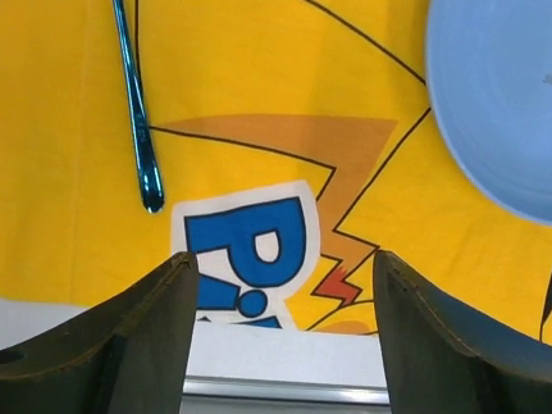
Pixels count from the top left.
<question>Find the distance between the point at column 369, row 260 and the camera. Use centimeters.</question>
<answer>29.0 cm.</answer>
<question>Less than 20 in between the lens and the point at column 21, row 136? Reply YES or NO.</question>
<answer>YES.</answer>
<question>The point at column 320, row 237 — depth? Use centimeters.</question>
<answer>28.2 cm.</answer>
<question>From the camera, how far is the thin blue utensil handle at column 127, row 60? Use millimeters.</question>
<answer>240 mm.</answer>
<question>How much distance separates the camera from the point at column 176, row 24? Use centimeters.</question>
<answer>24.0 cm.</answer>
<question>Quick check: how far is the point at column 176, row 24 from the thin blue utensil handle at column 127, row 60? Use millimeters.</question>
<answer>29 mm.</answer>
